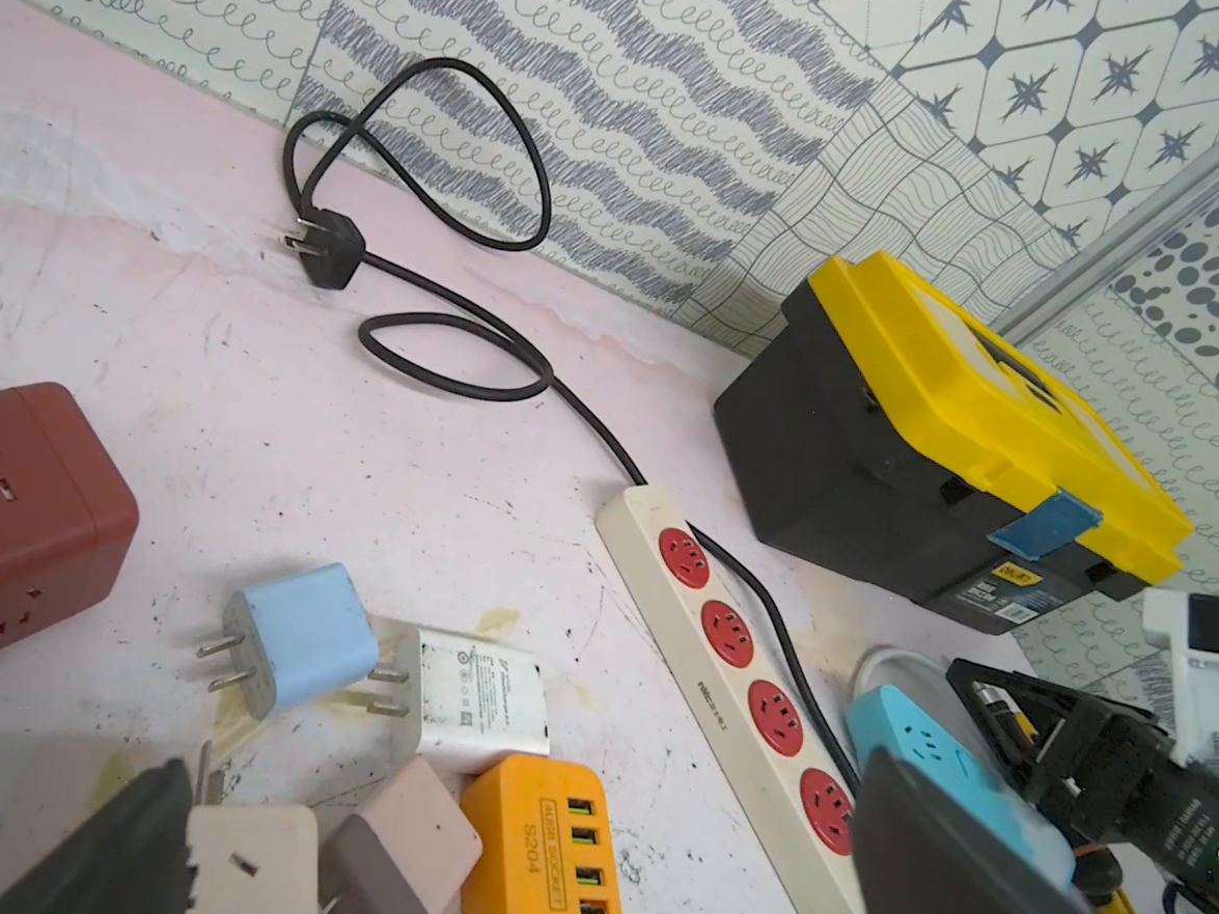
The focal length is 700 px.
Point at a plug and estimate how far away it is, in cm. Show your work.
Pixel: (329, 243)
Edges: (306, 214), (350, 278)
Size in the image = sqrt((350 - 306)^2 + (278 - 214)^2) = 78 px
Real size ≈ 4.3 cm
Depth = focal length * real size / size in the image = 700 * 4.3 / 78 = 38.6 cm
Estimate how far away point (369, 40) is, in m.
0.502
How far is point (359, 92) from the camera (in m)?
0.527
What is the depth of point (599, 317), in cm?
60.7
